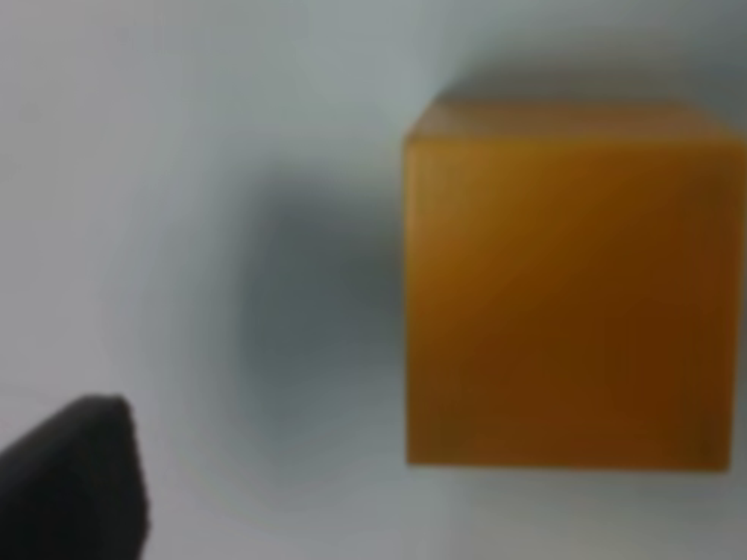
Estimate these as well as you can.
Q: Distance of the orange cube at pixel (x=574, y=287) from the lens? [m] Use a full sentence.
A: The z-distance from the camera to the orange cube at pixel (x=574, y=287) is 0.107 metres.
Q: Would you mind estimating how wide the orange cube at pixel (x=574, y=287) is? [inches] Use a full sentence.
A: To grasp the orange cube at pixel (x=574, y=287), the gripper must open about 1.5 inches.
